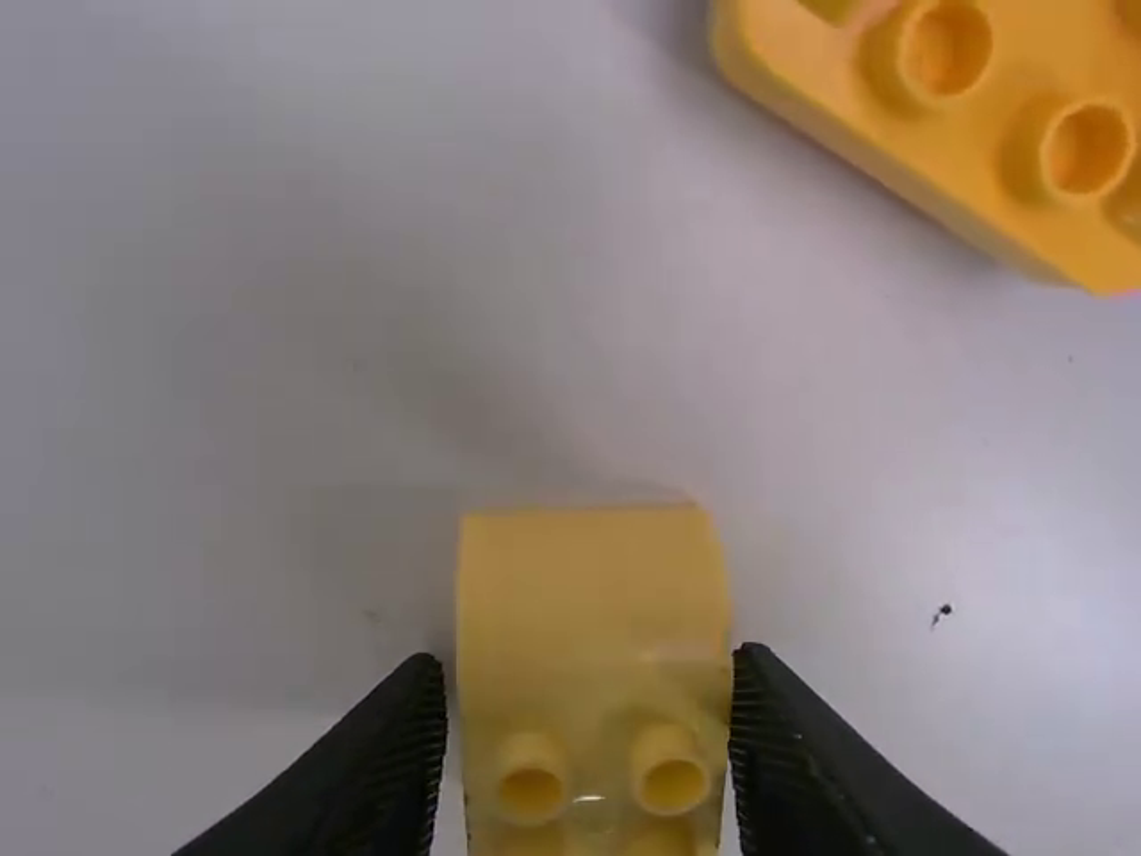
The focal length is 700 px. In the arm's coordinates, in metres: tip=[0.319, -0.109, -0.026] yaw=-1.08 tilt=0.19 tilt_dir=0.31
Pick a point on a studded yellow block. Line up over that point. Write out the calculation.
Studded yellow block: at (596, 667)
Going straight down, the gripper lands at: (589, 687)
Gap right in the image ≈ 0.000 m
Gap up in the image ≈ 0.013 m
Image right, in the arm's axes = (cos(yaw), sin(yaw)) = (cos(-1.08), sin(-1.08)) = (0.471, -0.882)
Image up, in the arm's axes = (-sin(yaw), cos(yaw)) = (0.882, 0.471)
Move = gap right * image right + gap up * image up = 0.000 * (0.471, -0.882) + 0.013 * (0.882, 0.471) = (0.011, 0.006) m
New position = tip + move = (0.319, -0.109) + (0.011, 0.006) = (0.330, -0.103) m
Distance to move = sqrt(0.011^2 + 0.006^2) = 0.013 m
Lined up before moving (within 0.02 m)? 0.013 < 0.02, so yes
